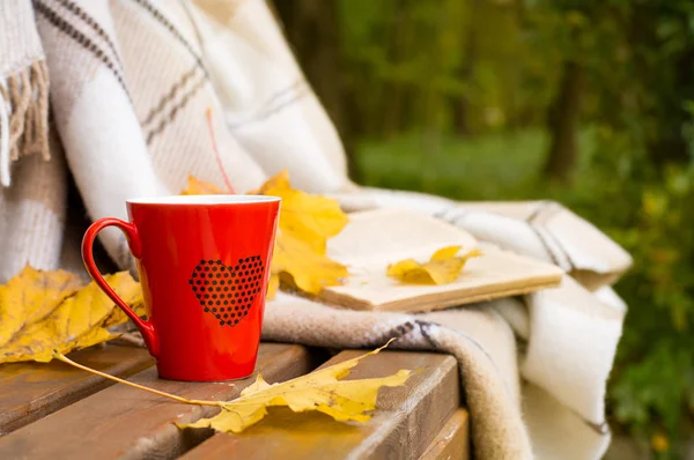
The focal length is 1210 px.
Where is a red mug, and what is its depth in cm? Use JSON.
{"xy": [198, 279], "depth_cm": 68.1}
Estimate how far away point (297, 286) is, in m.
0.835
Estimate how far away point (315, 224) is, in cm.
84.4
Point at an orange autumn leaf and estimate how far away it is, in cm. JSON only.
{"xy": [298, 236], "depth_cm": 84.3}
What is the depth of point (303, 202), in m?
0.841
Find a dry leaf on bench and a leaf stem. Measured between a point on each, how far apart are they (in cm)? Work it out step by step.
Dry leaf on bench: pixel (286, 394), depth ≈ 62.5 cm
Leaf stem: pixel (132, 384), depth ≈ 66.7 cm
Difference across the image ≈ 8.7 cm
Depth difference = 66.7 − 62.5 = 4.2 cm
Distance = √(difference across the image² + depth difference²) = √(8.7² + 4.2²) = 9.7 cm
